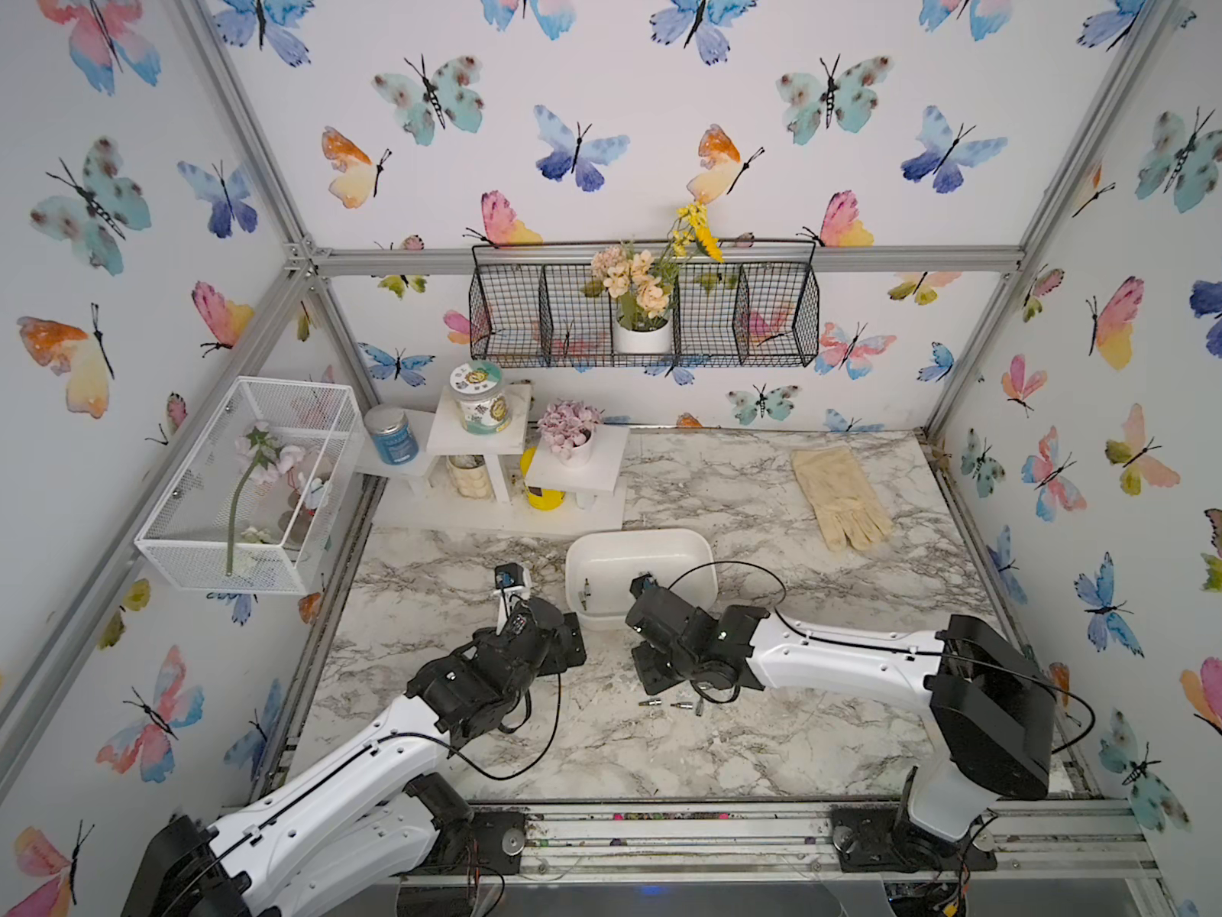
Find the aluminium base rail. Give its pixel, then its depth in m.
(569, 844), 0.764 m
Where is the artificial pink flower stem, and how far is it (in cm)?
(261, 455), 75.7 cm
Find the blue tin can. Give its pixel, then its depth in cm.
(395, 441), 92.4 cm
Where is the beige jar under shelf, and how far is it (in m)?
(470, 475), 1.054 m
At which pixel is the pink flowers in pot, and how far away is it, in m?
(568, 427), 0.884 m
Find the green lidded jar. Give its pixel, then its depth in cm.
(485, 410), 87.0 cm
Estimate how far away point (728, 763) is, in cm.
82.3
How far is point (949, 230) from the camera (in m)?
0.947
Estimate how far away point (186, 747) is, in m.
0.710
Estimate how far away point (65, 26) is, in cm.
58.8
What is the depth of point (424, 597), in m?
0.991
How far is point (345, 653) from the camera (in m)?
0.924
